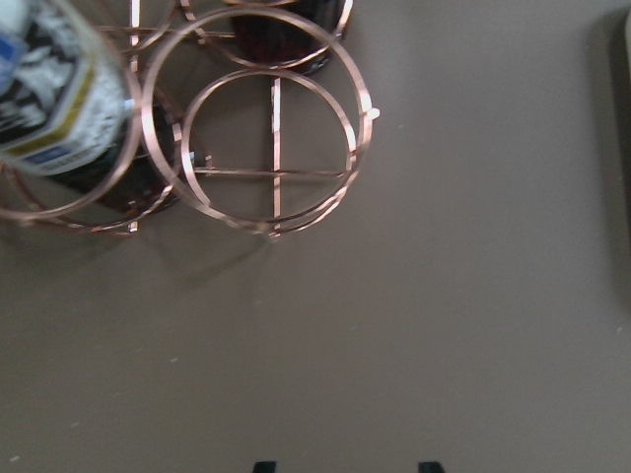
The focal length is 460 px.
**Question:** So how far away from us is point <380, 296> in this picture?
**Answer:** 11.4 inches.

**Question:** Determine the distance from point <250, 85> to point <380, 296>.
**Answer:** 6.2 inches.

**Question:** Could you estimate how far point <250, 85> is from the camera?
**Answer:** 11.4 inches.

